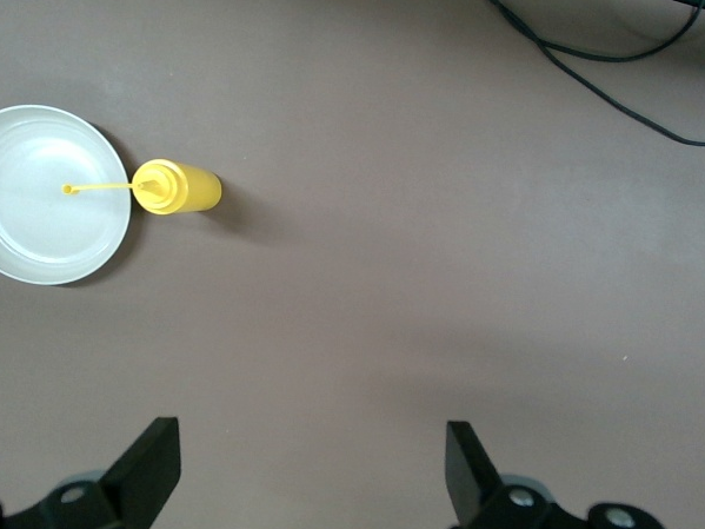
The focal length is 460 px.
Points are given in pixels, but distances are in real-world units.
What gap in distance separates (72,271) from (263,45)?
339mm

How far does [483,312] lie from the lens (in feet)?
1.859

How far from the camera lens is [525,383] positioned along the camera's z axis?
58.1cm

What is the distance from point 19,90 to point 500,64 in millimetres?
553

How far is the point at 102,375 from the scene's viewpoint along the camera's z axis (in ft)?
1.817

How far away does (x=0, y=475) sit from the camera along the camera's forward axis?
0.563 metres

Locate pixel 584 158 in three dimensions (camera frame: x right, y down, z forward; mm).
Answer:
(279, -128, 549)

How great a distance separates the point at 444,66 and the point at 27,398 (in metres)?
0.644

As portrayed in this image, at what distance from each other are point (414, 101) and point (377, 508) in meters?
0.513

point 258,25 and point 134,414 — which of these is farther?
point 134,414

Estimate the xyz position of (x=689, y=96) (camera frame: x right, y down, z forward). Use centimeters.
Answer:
(40.2, -20.1, 54.5)

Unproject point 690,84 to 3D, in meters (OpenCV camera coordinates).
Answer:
(0.403, -0.215, 0.543)

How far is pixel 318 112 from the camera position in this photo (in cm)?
52.6

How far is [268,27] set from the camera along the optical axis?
1.680 ft

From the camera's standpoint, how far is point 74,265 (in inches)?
20.47

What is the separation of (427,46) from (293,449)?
1.690ft

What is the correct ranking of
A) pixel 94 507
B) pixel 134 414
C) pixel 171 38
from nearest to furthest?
1. pixel 94 507
2. pixel 171 38
3. pixel 134 414

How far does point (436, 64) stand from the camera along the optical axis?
526 mm

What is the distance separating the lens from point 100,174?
0.515 metres

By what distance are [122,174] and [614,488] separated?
2.400 feet

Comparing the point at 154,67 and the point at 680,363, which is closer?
the point at 154,67

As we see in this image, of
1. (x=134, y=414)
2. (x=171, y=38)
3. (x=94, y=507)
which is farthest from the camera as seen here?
(x=134, y=414)

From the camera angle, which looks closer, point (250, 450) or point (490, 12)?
point (490, 12)
